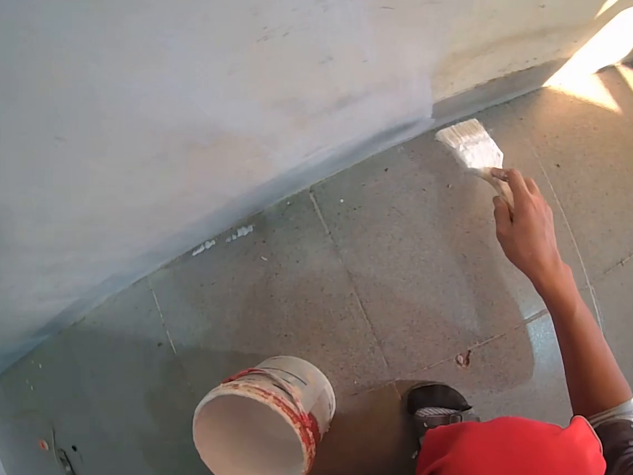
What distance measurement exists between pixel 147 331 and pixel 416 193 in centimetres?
61.0

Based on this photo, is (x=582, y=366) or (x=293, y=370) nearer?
(x=582, y=366)

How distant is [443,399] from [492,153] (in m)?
0.388

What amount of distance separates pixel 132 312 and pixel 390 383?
558 mm

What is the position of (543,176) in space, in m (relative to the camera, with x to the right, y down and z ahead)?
(0.392, -0.113, 0.490)

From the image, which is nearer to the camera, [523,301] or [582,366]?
[582,366]

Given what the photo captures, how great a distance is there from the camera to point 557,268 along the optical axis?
32.7cm

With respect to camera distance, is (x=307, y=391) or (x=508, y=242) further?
(x=307, y=391)

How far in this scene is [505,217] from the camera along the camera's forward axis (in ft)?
1.266

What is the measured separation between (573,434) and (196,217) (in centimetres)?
54.1

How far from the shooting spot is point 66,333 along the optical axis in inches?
28.83

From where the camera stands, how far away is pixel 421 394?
0.489 m

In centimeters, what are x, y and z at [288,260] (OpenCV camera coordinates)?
(-4.9, 4.0, 58.7)

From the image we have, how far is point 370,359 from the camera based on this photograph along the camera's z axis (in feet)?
1.778

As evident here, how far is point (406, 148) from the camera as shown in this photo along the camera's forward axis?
0.552 meters

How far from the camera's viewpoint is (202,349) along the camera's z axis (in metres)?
0.618

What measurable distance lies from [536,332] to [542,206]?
25.0 cm

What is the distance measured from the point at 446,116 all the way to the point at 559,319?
371mm

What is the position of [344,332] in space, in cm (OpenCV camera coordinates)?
(4.6, 16.1, 55.7)

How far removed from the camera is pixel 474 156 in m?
0.422

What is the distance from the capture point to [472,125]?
1.447 feet
